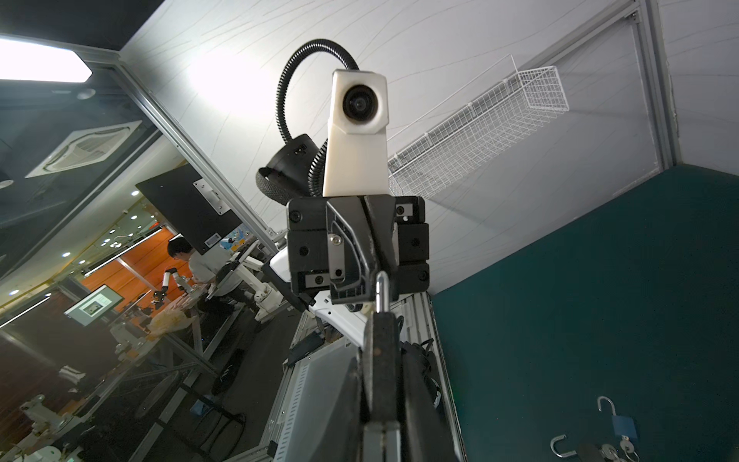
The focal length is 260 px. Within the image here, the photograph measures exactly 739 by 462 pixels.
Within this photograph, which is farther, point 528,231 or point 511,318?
point 528,231

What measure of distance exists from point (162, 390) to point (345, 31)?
2.509 m

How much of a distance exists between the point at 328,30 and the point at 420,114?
0.891 feet

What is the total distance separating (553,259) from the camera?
65.8 cm

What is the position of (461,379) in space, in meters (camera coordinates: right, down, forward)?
(0.168, 0.317, 0.560)

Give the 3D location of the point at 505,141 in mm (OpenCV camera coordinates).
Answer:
(309, -193, 660)

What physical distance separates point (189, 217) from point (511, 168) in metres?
0.897

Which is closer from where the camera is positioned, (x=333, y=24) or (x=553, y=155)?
(x=333, y=24)

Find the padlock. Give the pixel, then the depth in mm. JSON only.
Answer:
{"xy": [379, 340], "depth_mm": 82}

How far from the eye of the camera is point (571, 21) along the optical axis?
22.42 inches

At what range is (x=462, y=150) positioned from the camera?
26.35 inches

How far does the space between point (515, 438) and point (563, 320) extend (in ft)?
0.764

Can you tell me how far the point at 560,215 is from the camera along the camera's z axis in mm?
739

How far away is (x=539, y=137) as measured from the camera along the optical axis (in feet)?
2.180

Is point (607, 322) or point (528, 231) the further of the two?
point (528, 231)

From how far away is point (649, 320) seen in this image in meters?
0.449

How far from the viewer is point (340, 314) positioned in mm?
515

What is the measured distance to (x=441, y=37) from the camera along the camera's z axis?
58.4cm
